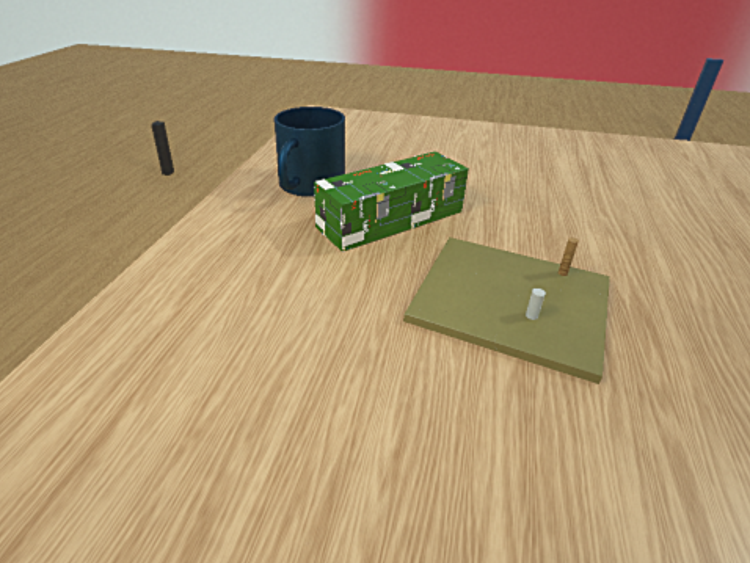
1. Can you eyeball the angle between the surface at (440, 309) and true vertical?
Around 90°.
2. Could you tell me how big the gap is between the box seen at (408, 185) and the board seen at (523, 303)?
Around 40 millimeters.
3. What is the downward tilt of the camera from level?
Around 37°.
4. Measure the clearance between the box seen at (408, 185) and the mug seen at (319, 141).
Around 51 millimeters.
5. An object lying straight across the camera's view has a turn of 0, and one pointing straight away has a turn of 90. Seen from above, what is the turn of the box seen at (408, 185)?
Around 34°.
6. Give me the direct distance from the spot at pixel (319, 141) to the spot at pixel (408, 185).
Around 119 millimeters.
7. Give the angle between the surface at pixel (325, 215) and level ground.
Around 90°.
